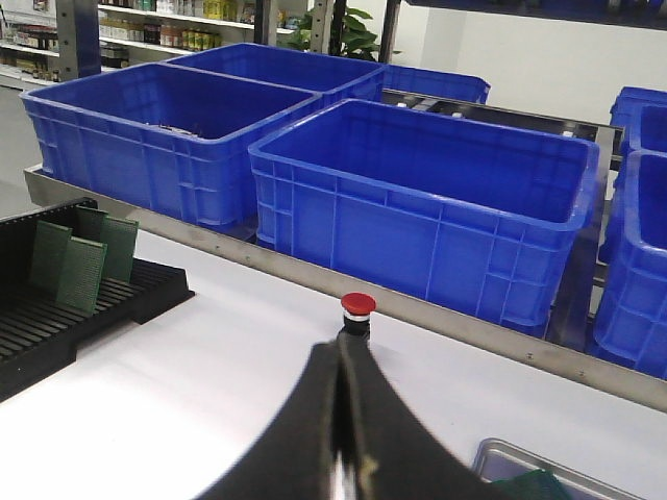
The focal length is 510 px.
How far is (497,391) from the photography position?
1.791ft

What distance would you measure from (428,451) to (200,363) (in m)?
0.503

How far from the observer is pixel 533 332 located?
0.600m

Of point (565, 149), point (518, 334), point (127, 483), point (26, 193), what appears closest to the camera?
point (127, 483)

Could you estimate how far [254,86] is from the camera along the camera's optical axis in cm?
98.2

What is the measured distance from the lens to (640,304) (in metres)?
0.519

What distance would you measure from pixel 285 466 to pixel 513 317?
1.883ft

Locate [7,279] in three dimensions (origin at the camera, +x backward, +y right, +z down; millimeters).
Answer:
(-598, -383, 47)

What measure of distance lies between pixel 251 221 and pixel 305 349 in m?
0.297

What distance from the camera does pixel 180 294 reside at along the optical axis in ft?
2.103

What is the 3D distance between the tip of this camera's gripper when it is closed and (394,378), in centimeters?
45.1

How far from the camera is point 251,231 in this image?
77.9cm

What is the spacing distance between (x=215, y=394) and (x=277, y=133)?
1.275 ft

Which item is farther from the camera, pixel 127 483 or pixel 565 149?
pixel 565 149

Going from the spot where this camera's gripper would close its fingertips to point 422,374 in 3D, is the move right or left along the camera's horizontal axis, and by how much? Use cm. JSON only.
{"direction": "right", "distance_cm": 9.2}

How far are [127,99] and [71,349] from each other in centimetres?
66.0

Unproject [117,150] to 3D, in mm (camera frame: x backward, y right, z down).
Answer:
(-794, -341, -137)

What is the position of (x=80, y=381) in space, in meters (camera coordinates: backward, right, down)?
(-0.496, -0.247, 0.137)

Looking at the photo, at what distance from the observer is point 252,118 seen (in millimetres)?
1012

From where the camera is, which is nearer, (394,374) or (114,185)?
(394,374)

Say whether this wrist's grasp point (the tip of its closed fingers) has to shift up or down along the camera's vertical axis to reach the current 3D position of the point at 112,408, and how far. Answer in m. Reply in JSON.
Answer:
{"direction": "down", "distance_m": 0.122}

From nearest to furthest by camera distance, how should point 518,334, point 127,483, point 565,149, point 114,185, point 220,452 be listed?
point 127,483
point 220,452
point 518,334
point 565,149
point 114,185

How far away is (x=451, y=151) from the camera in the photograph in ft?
2.729

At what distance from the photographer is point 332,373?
0.096 metres

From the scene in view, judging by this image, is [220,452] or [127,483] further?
[220,452]

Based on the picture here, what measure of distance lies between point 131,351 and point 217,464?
0.601 feet

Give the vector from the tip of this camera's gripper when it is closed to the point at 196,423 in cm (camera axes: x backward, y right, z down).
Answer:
(-34.4, -12.8, 13.4)
